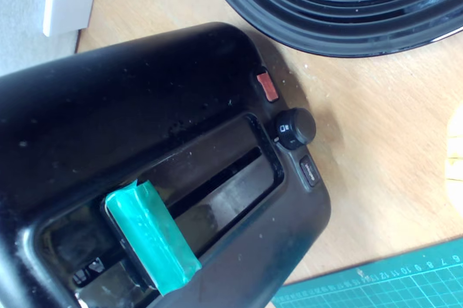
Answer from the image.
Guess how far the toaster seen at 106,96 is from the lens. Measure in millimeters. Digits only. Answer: 203
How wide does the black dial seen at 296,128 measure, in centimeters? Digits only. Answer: 3.9
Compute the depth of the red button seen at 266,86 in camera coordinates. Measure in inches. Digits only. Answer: 12.0
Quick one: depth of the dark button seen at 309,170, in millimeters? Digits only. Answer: 323
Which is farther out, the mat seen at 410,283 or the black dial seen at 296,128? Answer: mat
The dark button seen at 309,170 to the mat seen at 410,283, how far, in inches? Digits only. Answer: 7.5
